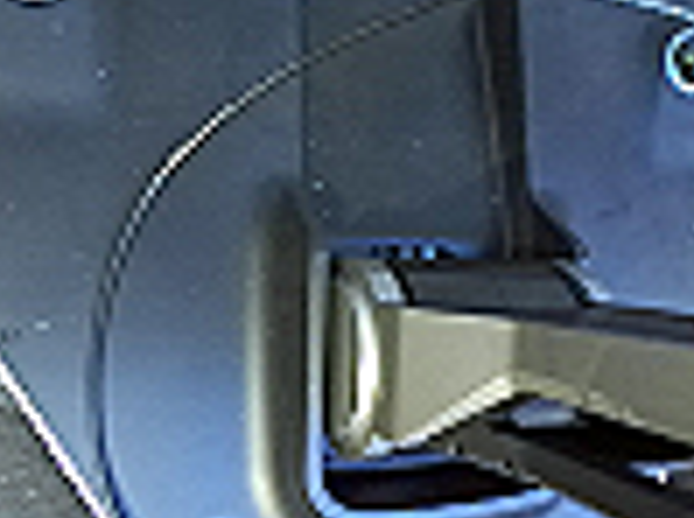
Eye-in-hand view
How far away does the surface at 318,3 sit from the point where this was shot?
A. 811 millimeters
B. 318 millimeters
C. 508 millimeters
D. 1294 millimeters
C
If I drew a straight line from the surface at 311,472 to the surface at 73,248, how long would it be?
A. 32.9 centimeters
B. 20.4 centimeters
B
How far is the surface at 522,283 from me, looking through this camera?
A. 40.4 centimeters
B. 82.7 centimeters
A
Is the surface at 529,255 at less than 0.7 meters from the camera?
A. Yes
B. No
A
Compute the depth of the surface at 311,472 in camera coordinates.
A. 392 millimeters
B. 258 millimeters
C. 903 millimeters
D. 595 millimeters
A
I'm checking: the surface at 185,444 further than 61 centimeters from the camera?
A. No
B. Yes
A
